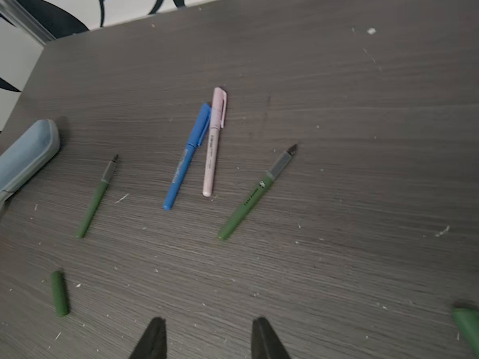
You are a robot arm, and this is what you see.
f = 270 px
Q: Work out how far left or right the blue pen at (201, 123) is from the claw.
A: For the fingers to line up with the blue pen at (201, 123), the hand should shift 2 centimetres left.
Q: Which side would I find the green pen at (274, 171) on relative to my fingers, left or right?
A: The side of the gripper that the green pen at (274, 171) is on is the right.
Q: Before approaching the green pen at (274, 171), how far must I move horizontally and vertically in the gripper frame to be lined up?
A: The sideways and vertical offset from the gripper's axis to the green pen at (274, 171) is 6 centimetres right and 4 centimetres down.
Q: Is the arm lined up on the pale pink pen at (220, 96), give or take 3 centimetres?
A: Yes
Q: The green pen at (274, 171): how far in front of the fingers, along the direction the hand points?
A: The forward offset of the green pen at (274, 171) from the gripper's fingertips along the gripper's pointing direction is 20 centimetres.
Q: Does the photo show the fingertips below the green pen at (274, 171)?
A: Yes.
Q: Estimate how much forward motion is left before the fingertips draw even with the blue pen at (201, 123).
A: The remaining forward travel before the fingers are even with the blue pen at (201, 123) is 28 centimetres.
